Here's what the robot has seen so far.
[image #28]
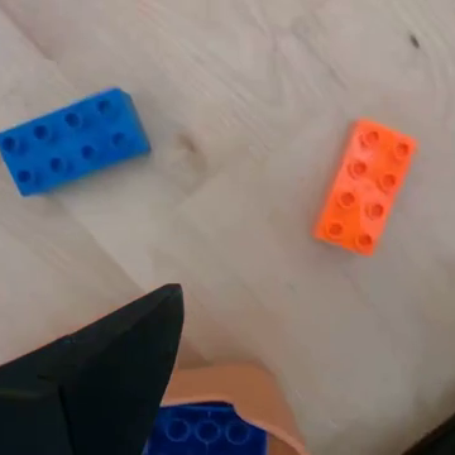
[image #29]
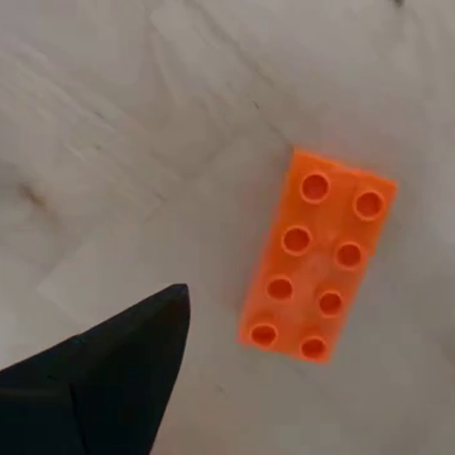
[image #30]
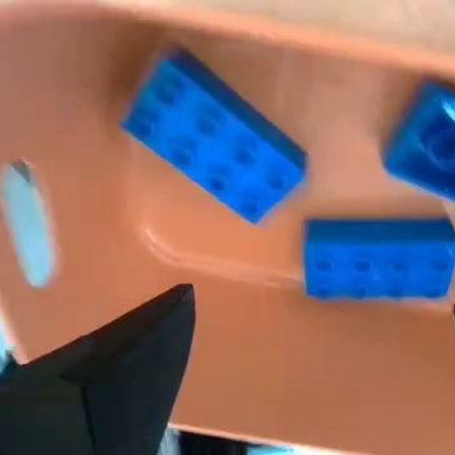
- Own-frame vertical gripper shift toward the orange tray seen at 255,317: Down
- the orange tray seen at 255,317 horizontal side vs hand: Left
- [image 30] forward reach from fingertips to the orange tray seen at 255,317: 7cm
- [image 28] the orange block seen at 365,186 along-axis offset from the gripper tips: 10cm
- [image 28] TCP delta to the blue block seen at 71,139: 11cm to the left, 3cm up and 9cm forward
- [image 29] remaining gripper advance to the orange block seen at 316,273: 1cm
